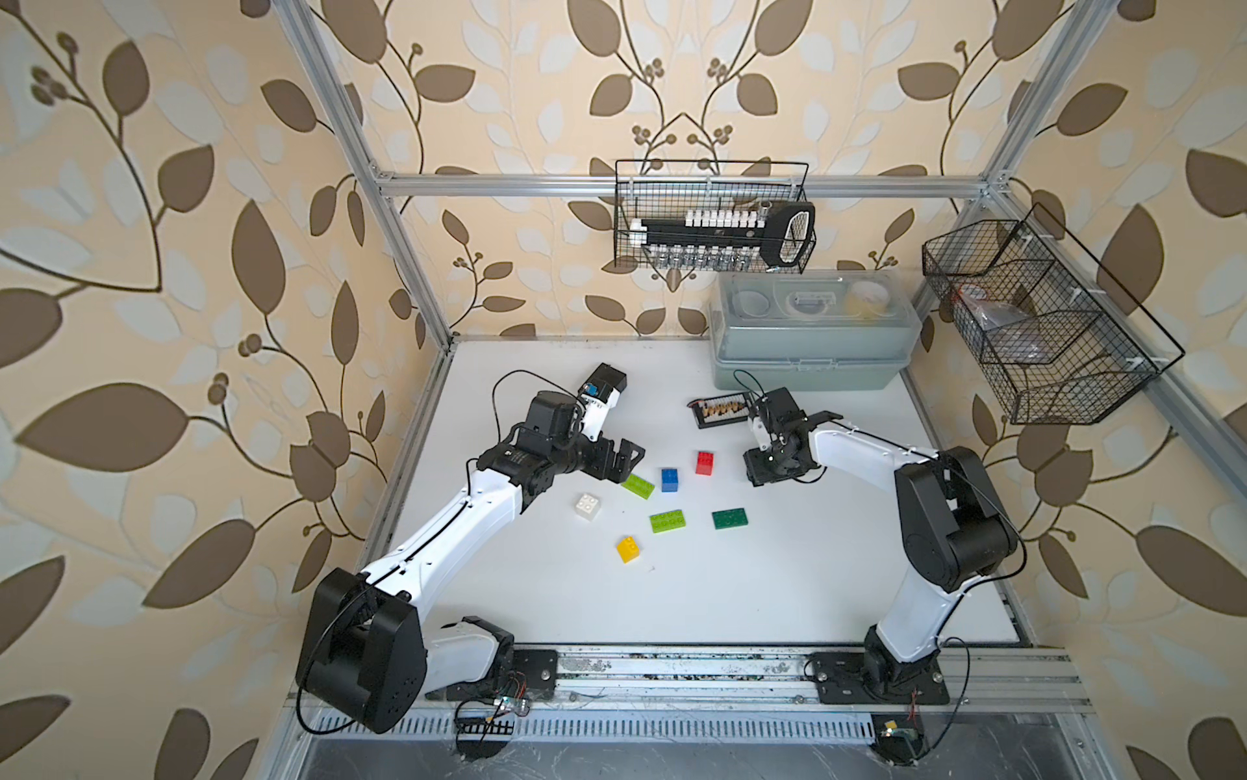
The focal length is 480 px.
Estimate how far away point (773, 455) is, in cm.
82.8
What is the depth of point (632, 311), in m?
1.199
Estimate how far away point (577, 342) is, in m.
1.231
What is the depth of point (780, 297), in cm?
109.7
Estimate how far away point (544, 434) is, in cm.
63.3
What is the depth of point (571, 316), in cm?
121.4
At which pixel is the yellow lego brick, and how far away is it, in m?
(627, 545), 0.869 m
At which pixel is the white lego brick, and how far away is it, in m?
(587, 506), 0.904 m
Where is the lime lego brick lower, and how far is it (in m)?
(667, 521), 0.916 m
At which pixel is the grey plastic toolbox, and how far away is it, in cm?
(769, 329), 96.0 cm
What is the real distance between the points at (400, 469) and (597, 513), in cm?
46.6
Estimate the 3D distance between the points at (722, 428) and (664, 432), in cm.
14.8
